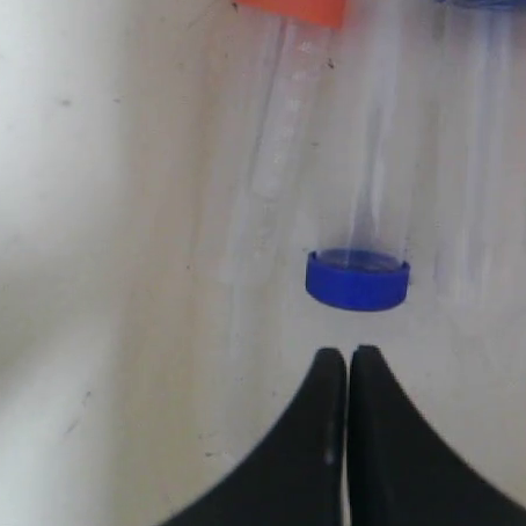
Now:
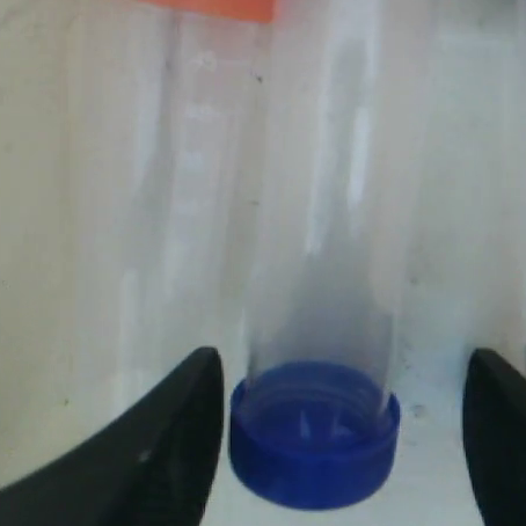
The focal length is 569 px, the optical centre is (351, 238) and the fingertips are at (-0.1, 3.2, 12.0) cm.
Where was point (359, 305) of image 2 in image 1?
[383, 223]
